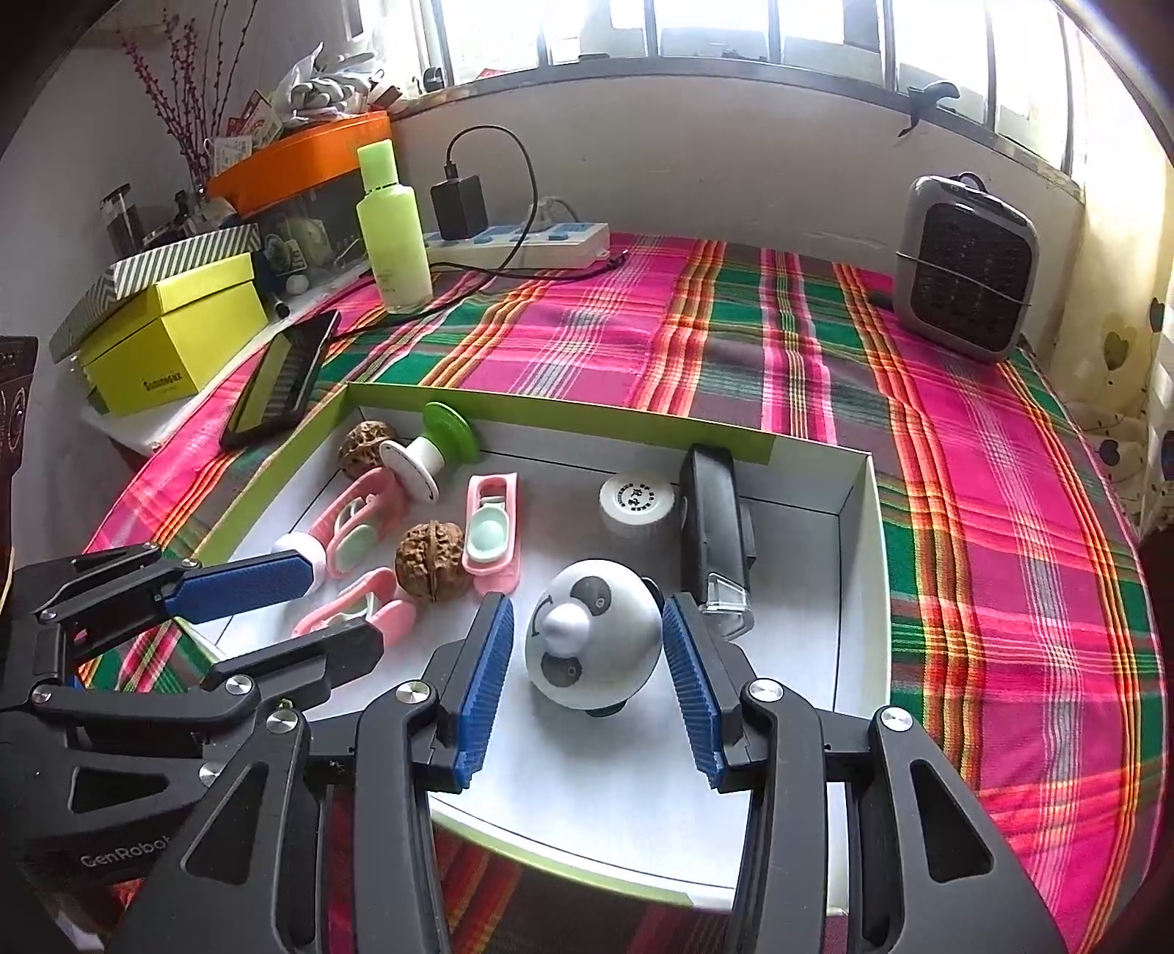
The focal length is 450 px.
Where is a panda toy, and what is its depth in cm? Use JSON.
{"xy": [591, 642], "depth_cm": 10.7}
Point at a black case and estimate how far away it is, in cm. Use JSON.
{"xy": [712, 528], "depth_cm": 13.5}
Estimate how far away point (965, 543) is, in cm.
14.7
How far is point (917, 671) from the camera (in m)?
0.117
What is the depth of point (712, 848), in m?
0.093
